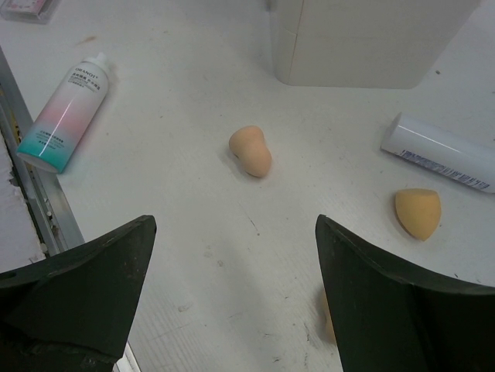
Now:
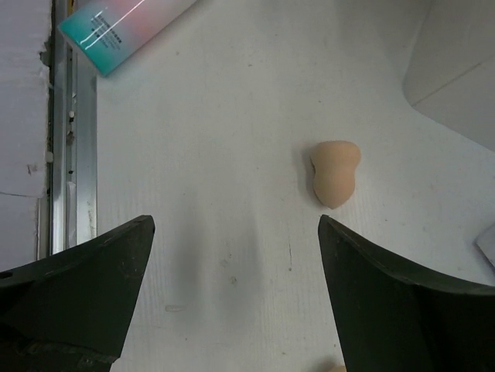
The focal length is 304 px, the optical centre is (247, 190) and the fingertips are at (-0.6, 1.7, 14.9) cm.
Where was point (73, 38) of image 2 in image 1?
[28, 152]
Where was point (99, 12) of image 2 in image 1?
[40, 129]
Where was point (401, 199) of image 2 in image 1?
[313, 147]
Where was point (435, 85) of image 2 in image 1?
[288, 62]
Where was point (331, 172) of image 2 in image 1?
[246, 152]
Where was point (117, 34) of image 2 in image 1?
[58, 137]
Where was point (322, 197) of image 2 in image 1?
[253, 172]
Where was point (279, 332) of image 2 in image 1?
[274, 283]
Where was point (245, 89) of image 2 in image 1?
[165, 133]
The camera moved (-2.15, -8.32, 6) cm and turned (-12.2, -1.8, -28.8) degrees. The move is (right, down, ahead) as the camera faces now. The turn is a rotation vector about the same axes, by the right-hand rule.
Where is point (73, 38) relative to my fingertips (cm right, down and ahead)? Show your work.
Same point in image 1: (28, 152)
Lens distortion: small
Without the rotation = (28, 152) rotated by (12.2, 1.8, 28.8) degrees = (88, -21)
Disparity in y = -21 - 38 = -59 px
Pixels from centre = -21 - 190 = -211 px
Depth = (focal length * move down - pixels from centre * move ahead) / disparity = (304 * (-8.32) - (-211) * 6) / (-59) = (-2529.28 - (-1266)) / (-59) = -1263.28 / (-59) = 21.4 cm
Right of the camera: about -12.5 cm
Down from the camera: about -10.9 cm
From the fingertips = (right, down, depth) - fingertips = (-12.5, -10.9, 21.4) - (-0.6, 1.7, 14.9) = (-11.9, -12.6, 6.5) cm
Between the fingers? no
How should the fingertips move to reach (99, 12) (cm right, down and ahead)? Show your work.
Same point in image 1: (40, 129)
Lens distortion: small
Without the rotation = (40, 129) rotated by (12.2, 1.8, 28.8) degrees = (108, -39)
Disparity in y = -39 - 12 = -51 px
Pixels from centre = -39 - 190 = -229 px
Depth = (focal length * move down - pixels from centre * move ahead) / disparity = (304 * (-8.32) - (-229) * 6) / (-51) = (-2529.28 - (-1374)) / (-51) = -1155.28 / (-51) = 22.7 cm
Right of the camera: about -11.3 cm
Down from the camera: about -13.5 cm
From the fingertips = (right, down, depth) - fingertips = (-11.3, -13.5, 22.7) - (-0.6, 1.7, 14.9) = (-10.7, -15.2, 7.8) cm
Between the fingers? no
